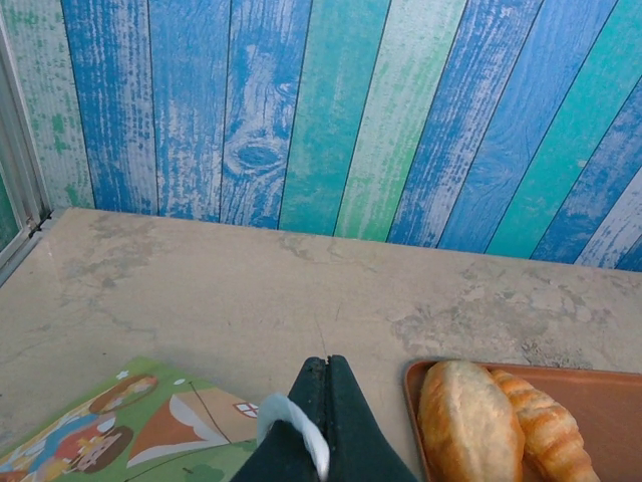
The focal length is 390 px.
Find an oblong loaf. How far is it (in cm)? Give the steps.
Location: (468, 426)
Opposite edges: (418, 421), (517, 421)
Size in pixels = 517 - 418 = 99 px
True size ≈ 8.9 cm
Distance from the camera = focal length * true size / size in pixels = 390 * 8.9 / 99 = 35.1 cm
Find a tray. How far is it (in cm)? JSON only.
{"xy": [603, 401], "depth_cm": 46.9}
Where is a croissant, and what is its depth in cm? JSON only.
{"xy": [554, 447], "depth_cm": 36.8}
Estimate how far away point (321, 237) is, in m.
0.635
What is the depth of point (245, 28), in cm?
48.0
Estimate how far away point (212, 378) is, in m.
0.403
